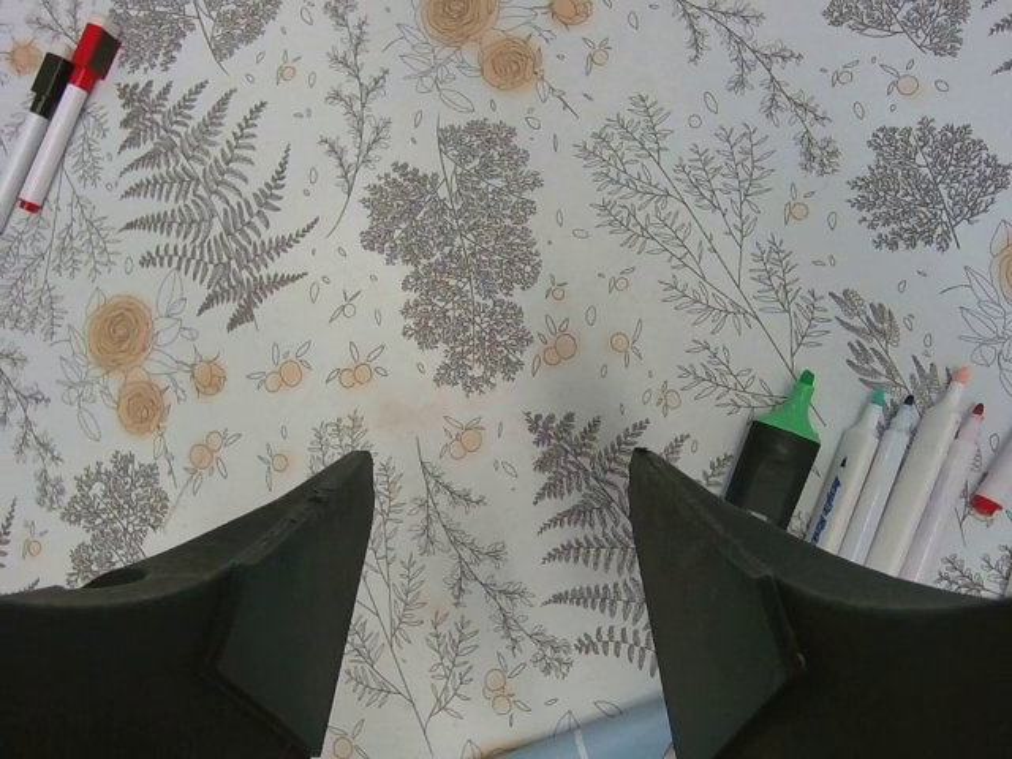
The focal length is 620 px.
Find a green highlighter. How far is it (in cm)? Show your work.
Pixel: (778, 454)
Edges: (750, 430), (815, 457)
Apparent size = sqrt((815 - 750)^2 + (457 - 430)^2) = 70 px
Physical size ≈ 2.7 cm
Distance from the camera = focal length * physical size / apparent size = 620 * 2.7 / 70 = 23.9 cm
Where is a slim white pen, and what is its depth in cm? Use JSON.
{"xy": [922, 557], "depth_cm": 23.9}
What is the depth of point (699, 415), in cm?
26.7
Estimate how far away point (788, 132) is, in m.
0.273
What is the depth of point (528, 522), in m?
0.273
